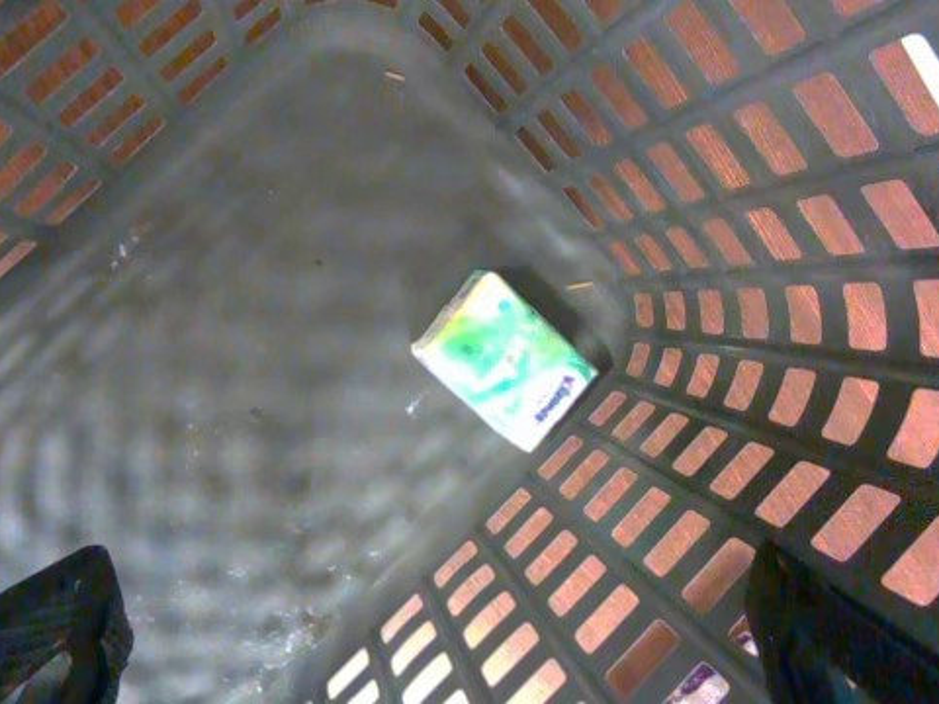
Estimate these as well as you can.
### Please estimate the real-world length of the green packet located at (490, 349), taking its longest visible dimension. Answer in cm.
The longest measurement of the green packet located at (490, 349) is around 7.3 centimeters.

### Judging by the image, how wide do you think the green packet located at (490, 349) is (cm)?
A grasp on the green packet located at (490, 349) requires a jaw opening of about 5.1 centimeters.

